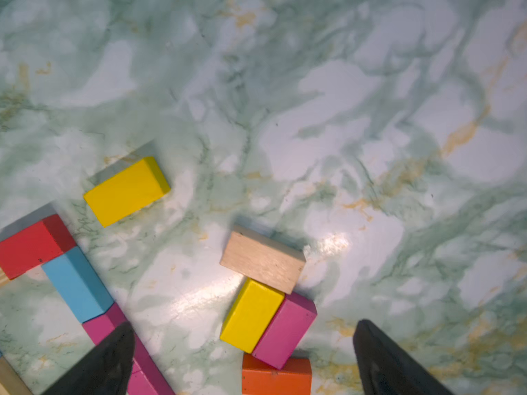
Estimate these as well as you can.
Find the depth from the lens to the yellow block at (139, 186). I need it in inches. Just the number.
6.6
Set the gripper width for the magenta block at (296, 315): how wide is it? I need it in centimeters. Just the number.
2.8
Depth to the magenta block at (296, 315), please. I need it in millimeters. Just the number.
185
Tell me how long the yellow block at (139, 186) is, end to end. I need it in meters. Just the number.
0.060
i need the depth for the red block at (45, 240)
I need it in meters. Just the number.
0.185
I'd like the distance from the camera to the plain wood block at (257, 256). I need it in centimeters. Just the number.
17.5
